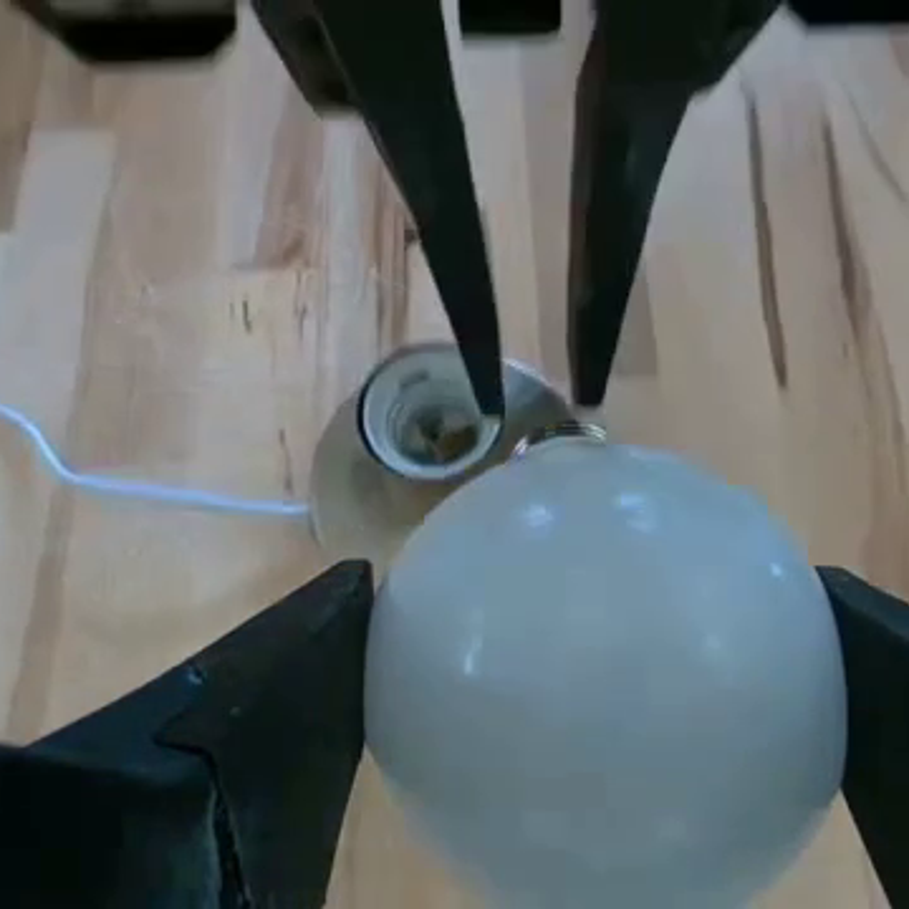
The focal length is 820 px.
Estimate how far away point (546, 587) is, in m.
0.084
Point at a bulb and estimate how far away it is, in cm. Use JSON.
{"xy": [604, 670], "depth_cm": 8.1}
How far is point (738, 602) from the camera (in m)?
0.085
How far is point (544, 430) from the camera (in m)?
0.287
